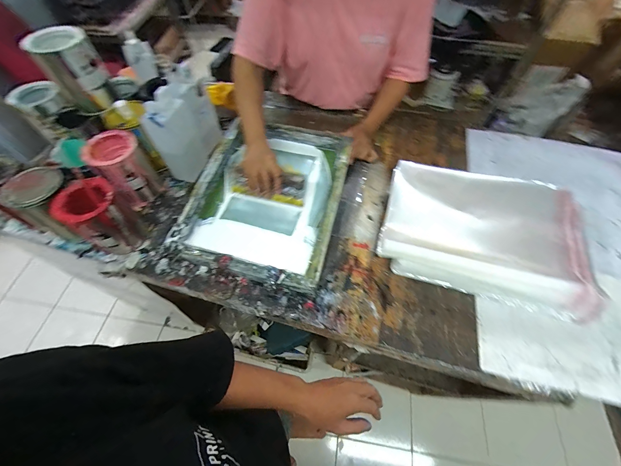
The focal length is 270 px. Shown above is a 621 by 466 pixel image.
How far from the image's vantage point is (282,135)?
2.615ft

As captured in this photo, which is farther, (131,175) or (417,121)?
(417,121)

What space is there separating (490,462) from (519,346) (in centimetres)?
87.3

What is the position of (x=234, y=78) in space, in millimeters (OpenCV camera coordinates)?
(-208, -422, 726)

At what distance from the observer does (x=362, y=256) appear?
2.043 feet

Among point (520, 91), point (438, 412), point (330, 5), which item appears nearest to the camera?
point (330, 5)

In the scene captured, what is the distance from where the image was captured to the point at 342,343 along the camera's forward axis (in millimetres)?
595

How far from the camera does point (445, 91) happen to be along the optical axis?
163.5 cm

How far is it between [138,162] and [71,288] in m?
1.37

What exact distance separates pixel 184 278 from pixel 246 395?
31.0 centimetres

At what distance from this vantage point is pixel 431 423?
46.25 inches

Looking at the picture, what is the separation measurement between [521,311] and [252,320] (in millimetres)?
994

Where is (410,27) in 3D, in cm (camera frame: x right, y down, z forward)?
(28.9, -59.0, 76.4)

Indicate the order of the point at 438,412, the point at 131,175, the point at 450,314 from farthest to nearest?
the point at 438,412 > the point at 131,175 > the point at 450,314

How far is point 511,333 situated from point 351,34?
84.7 cm

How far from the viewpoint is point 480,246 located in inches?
22.14

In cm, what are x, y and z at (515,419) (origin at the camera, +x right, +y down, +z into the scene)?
(79.1, 71.8, 102.3)

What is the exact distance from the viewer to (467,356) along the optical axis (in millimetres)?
509

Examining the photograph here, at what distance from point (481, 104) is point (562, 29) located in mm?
427

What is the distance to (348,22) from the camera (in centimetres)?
73.4

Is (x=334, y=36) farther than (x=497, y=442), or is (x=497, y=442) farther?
(x=497, y=442)

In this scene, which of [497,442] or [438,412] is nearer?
[497,442]

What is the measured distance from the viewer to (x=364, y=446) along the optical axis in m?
1.14
